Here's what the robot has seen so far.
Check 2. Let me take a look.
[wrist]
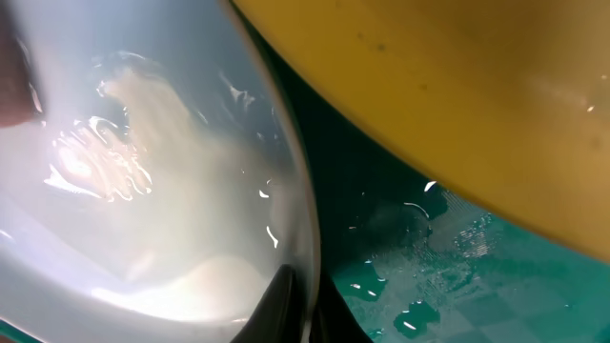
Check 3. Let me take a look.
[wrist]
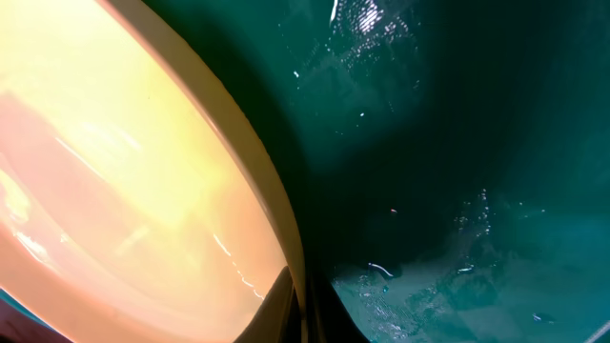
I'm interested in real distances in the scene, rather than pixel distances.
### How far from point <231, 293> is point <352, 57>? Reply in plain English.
About 100 millimeters apart.

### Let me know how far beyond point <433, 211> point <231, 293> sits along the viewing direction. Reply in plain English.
Point <231, 293> sits 48 millimeters further back.

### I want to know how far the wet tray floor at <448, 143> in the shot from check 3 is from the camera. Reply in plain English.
It's about 65 millimeters away.

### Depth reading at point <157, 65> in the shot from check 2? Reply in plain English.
It's 81 millimeters away.

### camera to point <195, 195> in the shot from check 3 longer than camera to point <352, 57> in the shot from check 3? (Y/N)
Y

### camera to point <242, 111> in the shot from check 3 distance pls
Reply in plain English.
Its depth is about 80 millimeters.

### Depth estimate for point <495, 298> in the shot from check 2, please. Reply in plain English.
Close to 86 millimeters.

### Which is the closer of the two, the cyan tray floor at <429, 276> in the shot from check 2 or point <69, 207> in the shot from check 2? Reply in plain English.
The cyan tray floor at <429, 276> in the shot from check 2 is nearer the lens.

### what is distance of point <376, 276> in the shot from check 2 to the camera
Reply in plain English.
The depth is 95 millimeters.

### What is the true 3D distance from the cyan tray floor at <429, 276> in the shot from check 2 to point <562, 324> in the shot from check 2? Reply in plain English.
approx 39 millimeters

